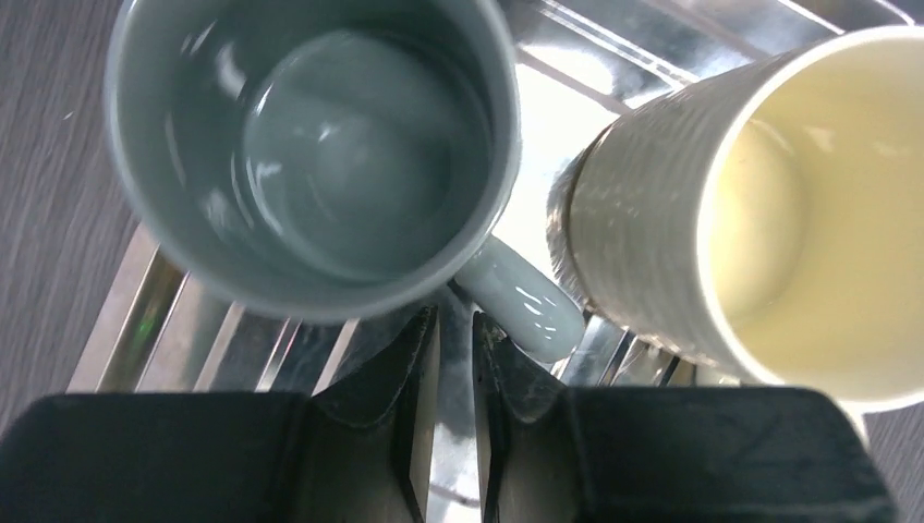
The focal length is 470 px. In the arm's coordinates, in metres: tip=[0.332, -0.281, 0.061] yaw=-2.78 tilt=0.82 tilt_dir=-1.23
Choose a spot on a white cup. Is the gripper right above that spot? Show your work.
White cup: pixel (745, 215)
Spot straight below the gripper: (453, 304)
Gap right in the image ≈ 0.107 m
Gap up in the image ≈ 0.034 m
Image right, in the arm's axes = (cos(yaw), sin(yaw)) = (cos(-2.78), sin(-2.78)) = (-0.935, -0.354)
Image up, in the arm's axes = (-sin(yaw), cos(yaw)) = (0.354, -0.935)
Move = gap right × image right + gap up × image up = 0.107 × (-0.935, -0.354) + 0.034 × (0.354, -0.935) = (-0.088, -0.070) m
Target = tip + move = (0.332, -0.281) + (-0.088, -0.070) = (0.244, -0.351) m
Distance to move = √((-0.088)² + (-0.070)²) = 0.112 m
Lined up (within 0.02 m)? 0.112 ≥ 0.02, so no
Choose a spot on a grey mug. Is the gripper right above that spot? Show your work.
Grey mug: pixel (313, 117)
Spot straight below the gripper: (453, 304)
Gap right in the image ≈ -0.046 m
Gap up in the image ≈ 0.065 m
Image right, in the arm's axes = (cos(yaw), sin(yaw)) = (cos(-2.78), sin(-2.78)) = (-0.935, -0.354)
Image up, in the arm's axes = (-sin(yaw), cos(yaw)) = (0.354, -0.935)
Move = gap right × image right + gap up × image up = -0.046 × (-0.935, -0.354) + 0.065 × (0.354, -0.935) = (0.066, -0.044) m
Target = tip + move = (0.332, -0.281) + (0.066, -0.044) = (0.398, -0.325) m
Distance to move = √(0.066² + (-0.044)²) = 0.079 m
Lined up (within 0.02 m)? 0.079 ≥ 0.02, so no
